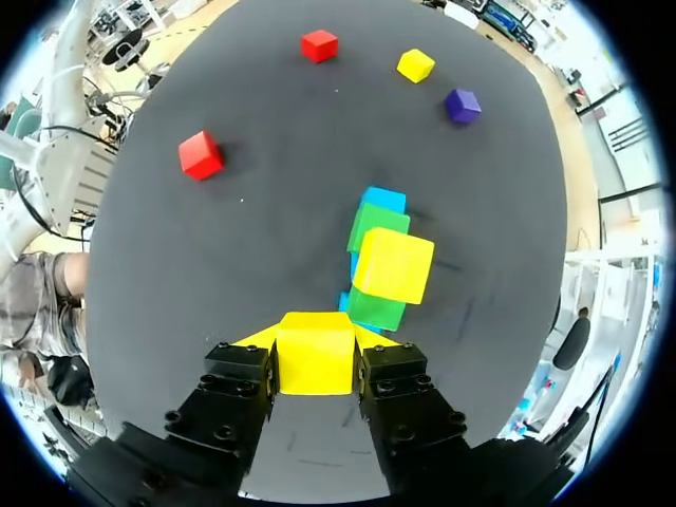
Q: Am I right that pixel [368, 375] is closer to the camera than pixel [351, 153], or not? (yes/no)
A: yes
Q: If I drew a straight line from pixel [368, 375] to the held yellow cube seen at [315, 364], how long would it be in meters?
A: 0.026
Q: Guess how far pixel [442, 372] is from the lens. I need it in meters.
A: 0.177
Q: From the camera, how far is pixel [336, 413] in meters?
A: 0.175
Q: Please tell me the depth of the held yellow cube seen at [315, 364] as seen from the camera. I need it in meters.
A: 0.080
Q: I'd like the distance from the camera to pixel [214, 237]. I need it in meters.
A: 0.182
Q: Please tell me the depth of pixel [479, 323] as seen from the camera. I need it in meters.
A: 0.180
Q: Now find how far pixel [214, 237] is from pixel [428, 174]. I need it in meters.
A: 0.205
